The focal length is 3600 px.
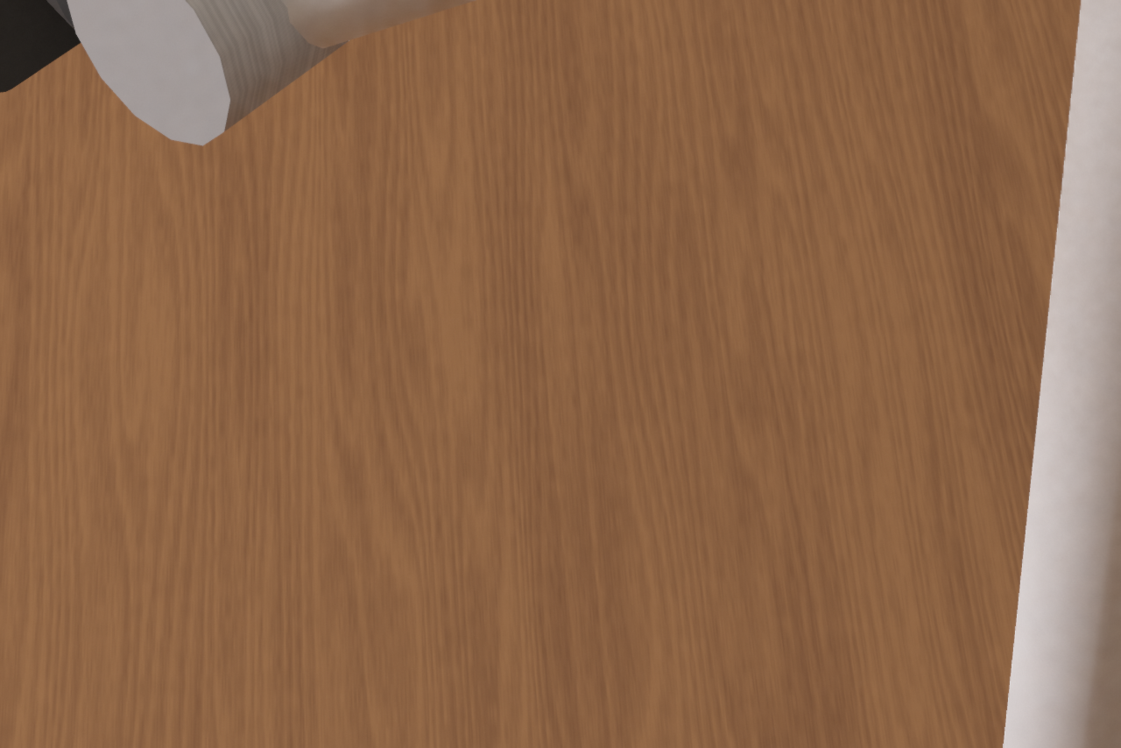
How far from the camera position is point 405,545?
1.294m

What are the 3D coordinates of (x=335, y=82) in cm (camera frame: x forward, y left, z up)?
(145.7, 9.1, 11.8)

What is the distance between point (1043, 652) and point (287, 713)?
364mm

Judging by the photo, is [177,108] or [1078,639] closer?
[177,108]

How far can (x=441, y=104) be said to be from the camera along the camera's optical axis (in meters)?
1.450

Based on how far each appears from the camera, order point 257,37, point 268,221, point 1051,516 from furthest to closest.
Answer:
point 268,221
point 1051,516
point 257,37

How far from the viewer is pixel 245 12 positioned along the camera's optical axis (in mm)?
814

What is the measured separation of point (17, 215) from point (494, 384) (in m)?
0.206

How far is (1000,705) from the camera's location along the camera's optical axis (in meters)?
1.250

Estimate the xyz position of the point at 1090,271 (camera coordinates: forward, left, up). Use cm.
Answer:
(85.6, -12.6, 2.4)

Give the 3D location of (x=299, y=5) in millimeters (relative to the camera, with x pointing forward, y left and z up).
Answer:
(819, 60, 84)

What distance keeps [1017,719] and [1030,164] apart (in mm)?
483

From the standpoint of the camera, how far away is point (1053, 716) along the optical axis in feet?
3.185

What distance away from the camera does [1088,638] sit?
0.944 metres

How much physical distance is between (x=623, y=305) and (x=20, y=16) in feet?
1.474

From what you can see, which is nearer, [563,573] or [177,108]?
[177,108]

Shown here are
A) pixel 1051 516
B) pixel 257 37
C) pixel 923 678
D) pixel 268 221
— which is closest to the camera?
pixel 257 37

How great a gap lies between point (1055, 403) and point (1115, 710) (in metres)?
0.111

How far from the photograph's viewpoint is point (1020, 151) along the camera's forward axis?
4.717 ft

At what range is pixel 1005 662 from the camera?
126.3 cm

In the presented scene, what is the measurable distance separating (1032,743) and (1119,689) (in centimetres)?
3.7

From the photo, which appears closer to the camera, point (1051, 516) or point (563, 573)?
point (1051, 516)

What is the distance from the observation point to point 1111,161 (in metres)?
0.829
